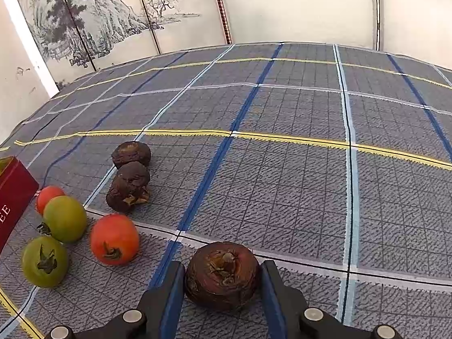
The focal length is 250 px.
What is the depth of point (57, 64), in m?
1.227
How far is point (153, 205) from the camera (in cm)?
18.0
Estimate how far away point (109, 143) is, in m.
0.259
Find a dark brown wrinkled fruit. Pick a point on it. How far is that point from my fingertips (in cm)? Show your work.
Where the fingertips would meet: pixel (223, 273), depth ≈ 12.9 cm
Dark brown wrinkled fruit: pixel (223, 276), depth ≈ 10.6 cm
Forward = object depth − fingertip depth = 10.6 − 12.9 = -2.3 cm
Right of the fingertips ≈ 0.0 cm
Down from the fingertips ≈ -0.5 cm
Straight-line distance = √(forward² + right² + down²) = √((-2.3)² + 0.0² + (-0.5)²) = 2.4 cm
